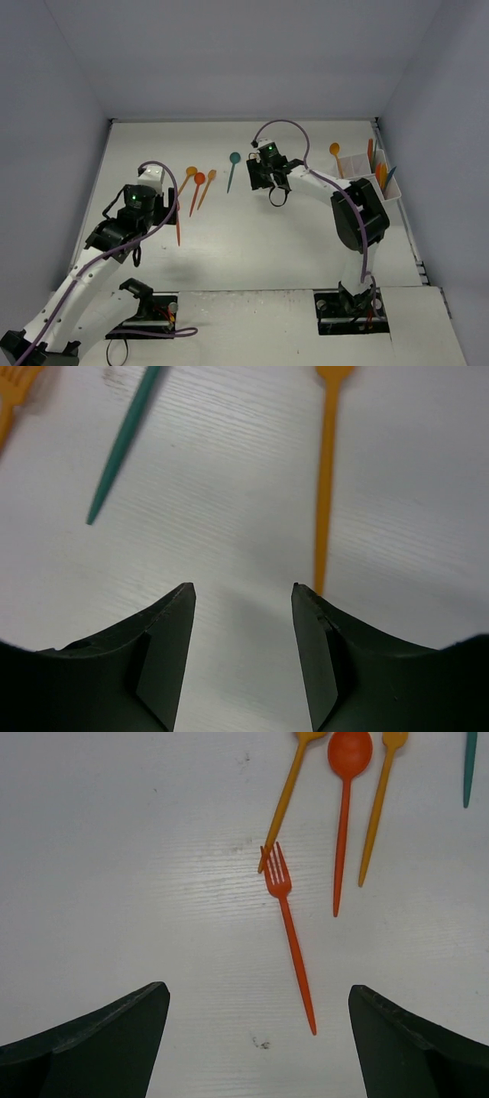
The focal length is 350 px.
**In this picture, the fork located at x=290, y=937 is left of the gripper or right? Tell me briefly.**
Right!

**From the tips of the fingers, how far forward along the approach axis is the fork located at x=290, y=937? Tell me briefly.**
About 129 mm along the axis.

